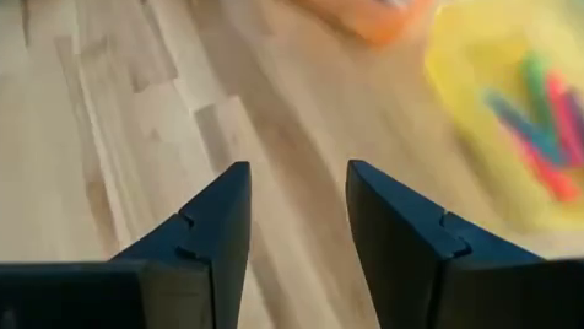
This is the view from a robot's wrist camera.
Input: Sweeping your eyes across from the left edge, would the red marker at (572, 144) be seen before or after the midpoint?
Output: after
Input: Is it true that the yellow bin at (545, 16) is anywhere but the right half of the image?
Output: no
